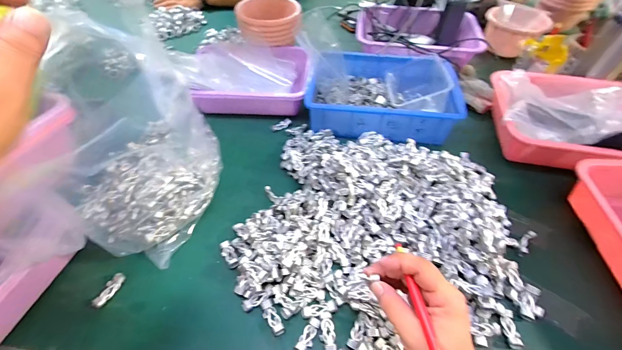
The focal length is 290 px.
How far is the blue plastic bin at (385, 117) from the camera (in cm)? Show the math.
Edge pixels: (303, 99), (467, 113)
Real span: about 34.8 cm
Span in pixels = sqrt((467 - 303)^2 + (113 - 99)^2) = 165 px
Distance from the camera = focal length * real span / span in pixels = 290 * 34.8 / 165 = 61.2 cm
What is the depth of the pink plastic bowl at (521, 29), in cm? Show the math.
Edge pixels: (485, 25), (553, 25)
Real span: about 18.5 cm
Span in pixels = 553 - 485 = 68 px
Distance from the camera = focal length * real span / span in pixels = 290 * 18.5 / 68 = 78.9 cm
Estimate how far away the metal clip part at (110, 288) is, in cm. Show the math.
Edge pixels: (123, 274), (94, 307)
Real span: about 6.1 cm
Span in pixels = sqrt((123 - 94)^2 + (307 - 274)^2) = 44 px
Distance from the camera = focal length * real span / span in pixels = 290 * 6.1 / 44 = 40.2 cm
